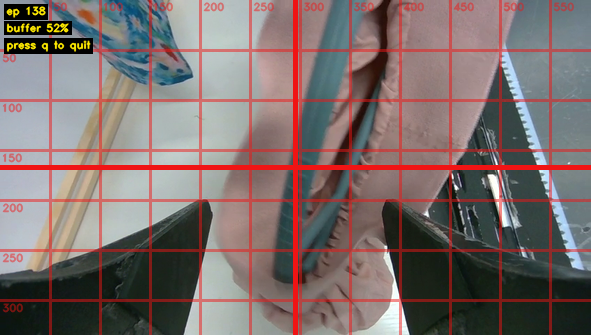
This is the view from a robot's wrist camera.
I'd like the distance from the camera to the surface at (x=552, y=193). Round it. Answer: 39 cm.
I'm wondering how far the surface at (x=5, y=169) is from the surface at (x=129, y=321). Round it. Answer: Approximately 55 cm.
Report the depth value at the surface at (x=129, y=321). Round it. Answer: It's 8 cm away.
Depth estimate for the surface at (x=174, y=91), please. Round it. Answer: That's 47 cm.
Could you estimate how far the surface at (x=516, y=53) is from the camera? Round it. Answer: I'd say 45 cm.
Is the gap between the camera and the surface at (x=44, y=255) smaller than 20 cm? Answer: No
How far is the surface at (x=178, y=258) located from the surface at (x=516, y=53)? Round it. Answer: They're about 54 cm apart.
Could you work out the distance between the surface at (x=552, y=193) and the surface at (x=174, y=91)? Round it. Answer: Close to 56 cm.
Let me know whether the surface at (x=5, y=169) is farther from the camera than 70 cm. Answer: No
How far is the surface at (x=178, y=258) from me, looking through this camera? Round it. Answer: The camera is 11 cm from the surface at (x=178, y=258).
